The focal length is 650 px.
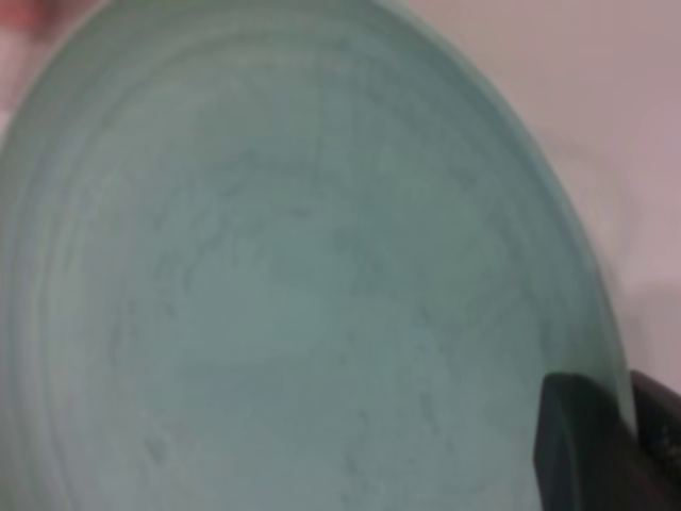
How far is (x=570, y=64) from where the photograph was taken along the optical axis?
229 mm

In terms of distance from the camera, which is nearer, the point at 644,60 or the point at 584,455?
the point at 584,455

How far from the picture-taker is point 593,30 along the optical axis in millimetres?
226

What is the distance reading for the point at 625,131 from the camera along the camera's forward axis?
0.727 ft

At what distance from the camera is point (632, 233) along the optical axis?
216 mm

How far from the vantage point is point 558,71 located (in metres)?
0.230

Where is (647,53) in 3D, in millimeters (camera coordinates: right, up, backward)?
(105, 70, -220)

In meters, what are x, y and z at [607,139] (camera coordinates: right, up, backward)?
(0.093, 0.041, -0.223)

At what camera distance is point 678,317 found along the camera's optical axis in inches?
8.25

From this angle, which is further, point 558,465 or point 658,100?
point 658,100

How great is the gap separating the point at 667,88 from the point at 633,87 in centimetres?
1.0

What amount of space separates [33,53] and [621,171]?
0.903ft

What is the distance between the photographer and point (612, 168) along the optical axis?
0.725 feet

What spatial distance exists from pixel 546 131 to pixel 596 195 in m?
0.029

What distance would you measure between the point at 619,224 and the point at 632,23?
0.226 ft

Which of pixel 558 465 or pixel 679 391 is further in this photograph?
pixel 679 391

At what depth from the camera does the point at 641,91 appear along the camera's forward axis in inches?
8.69
